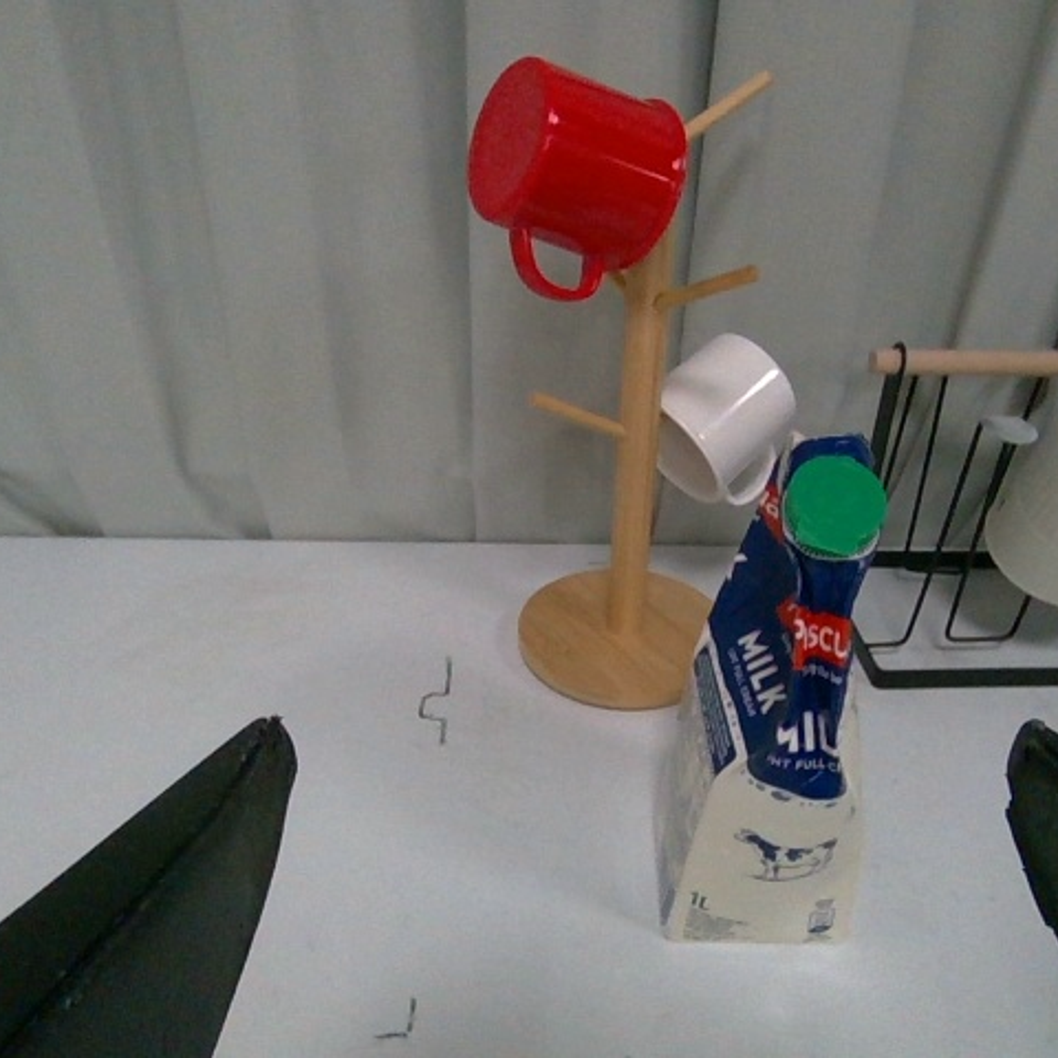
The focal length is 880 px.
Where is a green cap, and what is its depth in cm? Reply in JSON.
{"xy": [834, 505], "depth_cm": 26.9}
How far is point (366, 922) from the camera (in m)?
0.370
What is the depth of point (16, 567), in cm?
59.5
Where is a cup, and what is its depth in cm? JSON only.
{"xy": [576, 170], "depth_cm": 34.8}
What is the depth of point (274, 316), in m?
0.508
